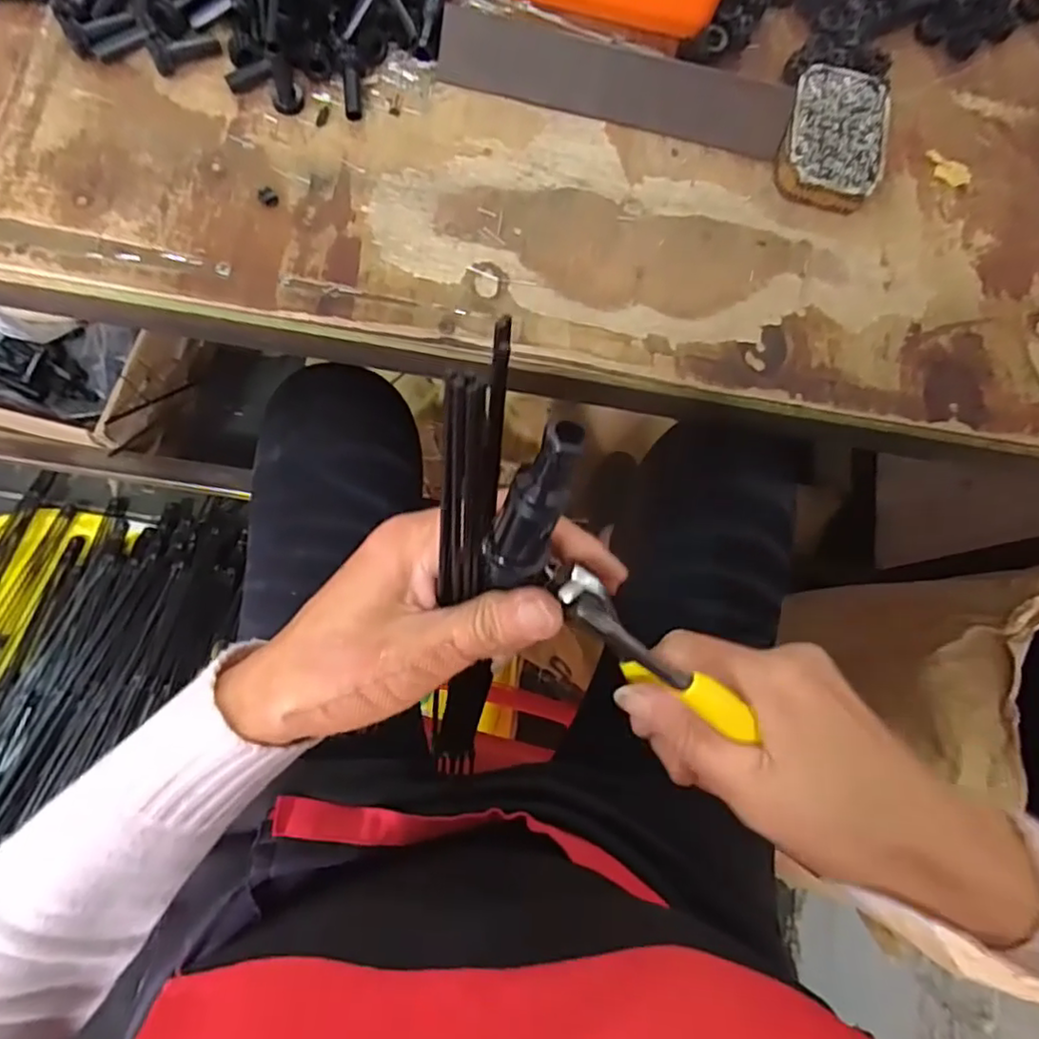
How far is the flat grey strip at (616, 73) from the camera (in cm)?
40.7
